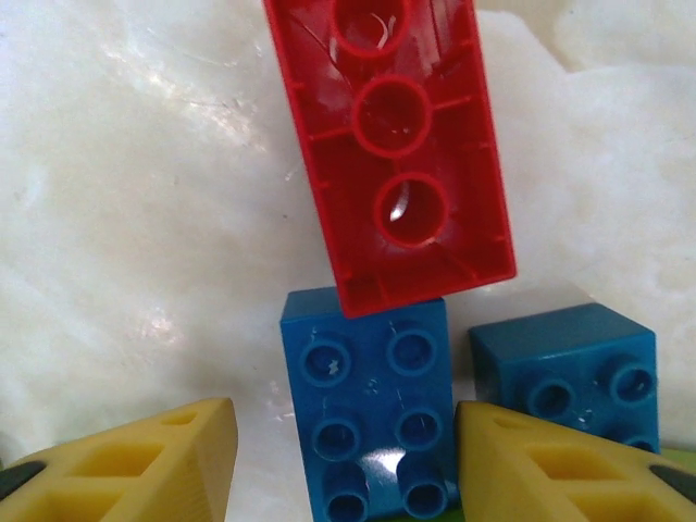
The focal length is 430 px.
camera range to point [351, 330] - 3 inches
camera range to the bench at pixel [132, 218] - 4 inches
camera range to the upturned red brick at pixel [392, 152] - 3 inches
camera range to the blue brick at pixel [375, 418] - 3 inches
